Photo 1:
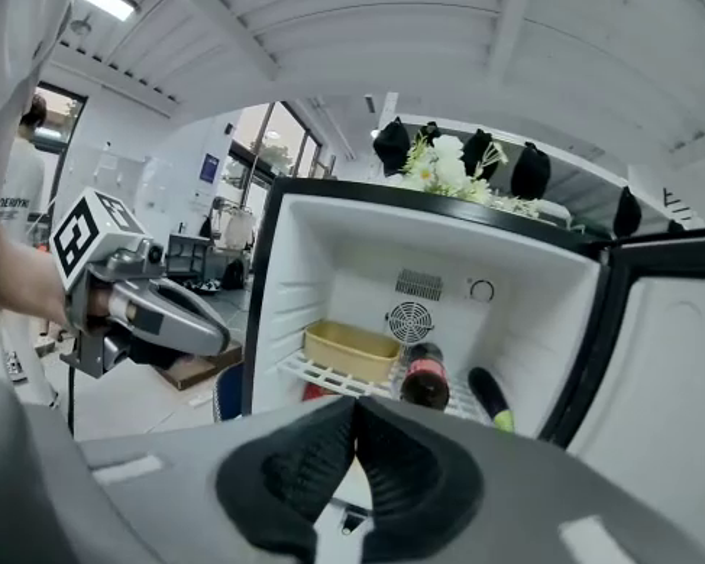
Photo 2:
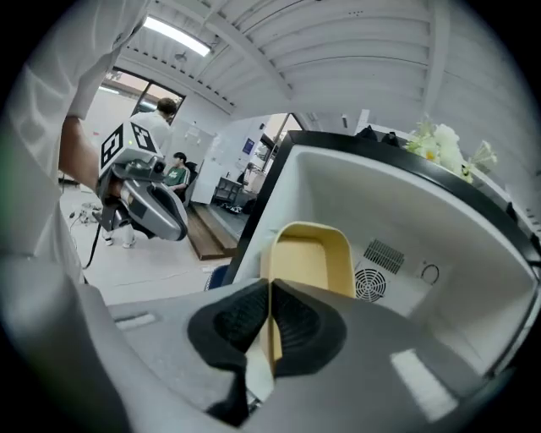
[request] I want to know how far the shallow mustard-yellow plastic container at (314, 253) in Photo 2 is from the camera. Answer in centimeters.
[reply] About 15.8 cm.
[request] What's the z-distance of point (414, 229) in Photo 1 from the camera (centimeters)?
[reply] 25.9 cm from the camera.
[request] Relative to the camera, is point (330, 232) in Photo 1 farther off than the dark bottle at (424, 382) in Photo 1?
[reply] yes
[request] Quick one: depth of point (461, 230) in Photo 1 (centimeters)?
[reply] It's roughly 21.5 cm from the lens.
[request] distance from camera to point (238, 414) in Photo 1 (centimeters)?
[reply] About 49.1 cm from the camera.
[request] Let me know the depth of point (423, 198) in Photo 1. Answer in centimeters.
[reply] Depth: 21.1 cm.
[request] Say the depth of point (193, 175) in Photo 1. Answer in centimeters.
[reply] Depth: 278.0 cm.
